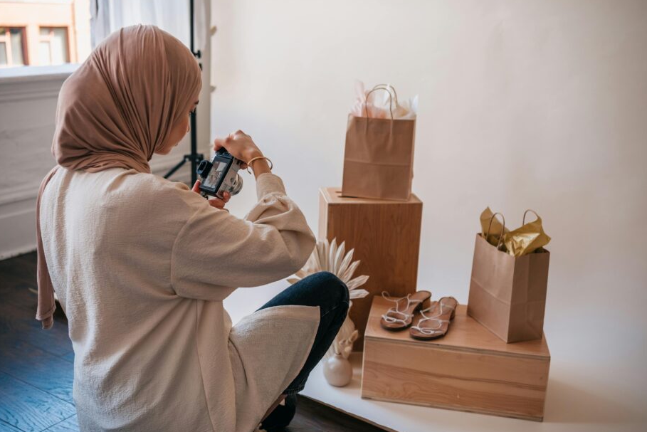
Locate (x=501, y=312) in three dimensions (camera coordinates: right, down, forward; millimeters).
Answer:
(512, 276, 1845)

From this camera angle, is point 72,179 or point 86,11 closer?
point 72,179

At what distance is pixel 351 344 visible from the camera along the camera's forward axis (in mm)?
2034

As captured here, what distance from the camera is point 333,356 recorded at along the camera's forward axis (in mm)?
2009

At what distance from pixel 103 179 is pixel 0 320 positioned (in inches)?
58.1

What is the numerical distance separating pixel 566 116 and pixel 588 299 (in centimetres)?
69

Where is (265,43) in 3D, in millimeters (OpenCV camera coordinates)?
(-281, -840, 3145)

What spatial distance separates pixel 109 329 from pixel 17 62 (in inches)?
93.1

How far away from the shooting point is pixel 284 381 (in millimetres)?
1421

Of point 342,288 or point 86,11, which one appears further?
point 86,11

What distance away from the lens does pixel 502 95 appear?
98.0 inches

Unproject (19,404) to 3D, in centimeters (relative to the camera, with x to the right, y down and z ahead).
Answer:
(-87, 54, 184)

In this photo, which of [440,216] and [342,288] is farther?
[440,216]

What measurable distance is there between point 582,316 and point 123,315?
71.6 inches

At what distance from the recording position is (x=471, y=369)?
73.1 inches

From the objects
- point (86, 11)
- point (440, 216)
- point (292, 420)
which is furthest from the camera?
point (86, 11)

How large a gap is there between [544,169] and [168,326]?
1748 mm

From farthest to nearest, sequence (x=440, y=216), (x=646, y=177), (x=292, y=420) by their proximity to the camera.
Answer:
1. (x=440, y=216)
2. (x=646, y=177)
3. (x=292, y=420)

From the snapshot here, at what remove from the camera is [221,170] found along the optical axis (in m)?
1.47

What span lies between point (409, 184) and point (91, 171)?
114 centimetres

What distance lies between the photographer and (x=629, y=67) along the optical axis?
2245mm

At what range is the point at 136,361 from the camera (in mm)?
1173

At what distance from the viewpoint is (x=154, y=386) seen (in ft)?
3.91
